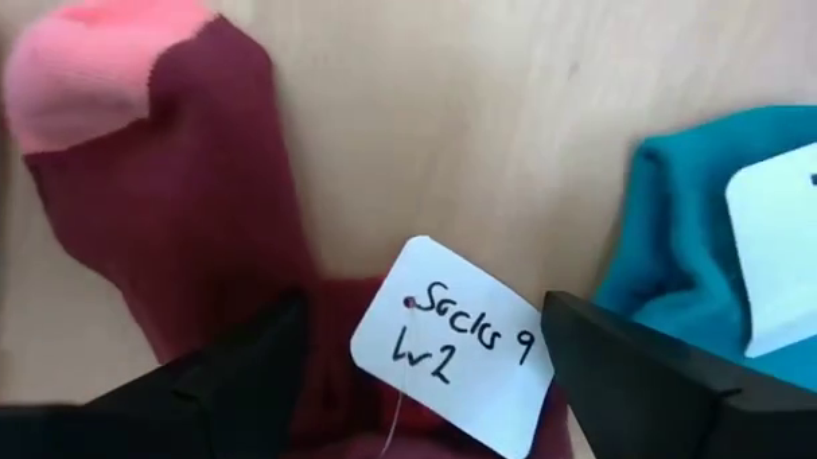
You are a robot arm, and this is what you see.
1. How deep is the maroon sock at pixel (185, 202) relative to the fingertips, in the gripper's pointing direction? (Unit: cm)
The forward offset of the maroon sock at pixel (185, 202) from the gripper's fingertips along the gripper's pointing direction is 0.5 cm.
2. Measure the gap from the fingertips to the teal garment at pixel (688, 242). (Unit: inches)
The teal garment at pixel (688, 242) sits 2.5 in from the gripper's fingertips.
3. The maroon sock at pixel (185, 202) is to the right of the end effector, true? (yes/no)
No.
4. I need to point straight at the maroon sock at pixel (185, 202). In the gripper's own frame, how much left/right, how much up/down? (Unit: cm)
In the tool frame, pointing the fingers straight at the maroon sock at pixel (185, 202) calls for a shift of 5.8 cm to the left and 2.8 cm up.
